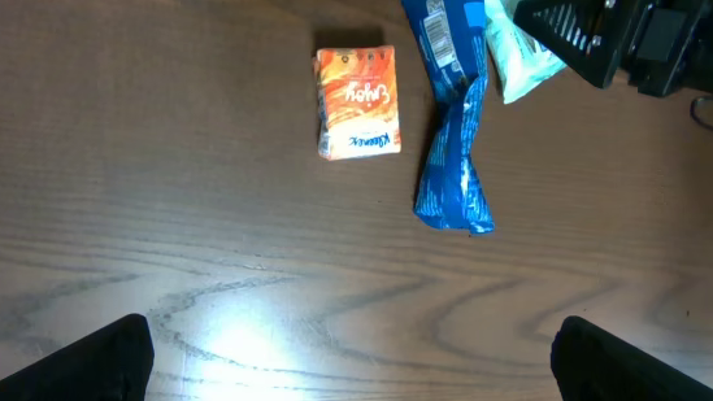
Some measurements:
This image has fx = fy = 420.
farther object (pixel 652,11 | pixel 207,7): pixel 207,7
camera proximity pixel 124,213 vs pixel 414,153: pixel 124,213
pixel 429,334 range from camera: 35.0 cm
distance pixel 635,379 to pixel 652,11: 23.8 cm
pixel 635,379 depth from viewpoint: 7.0 cm
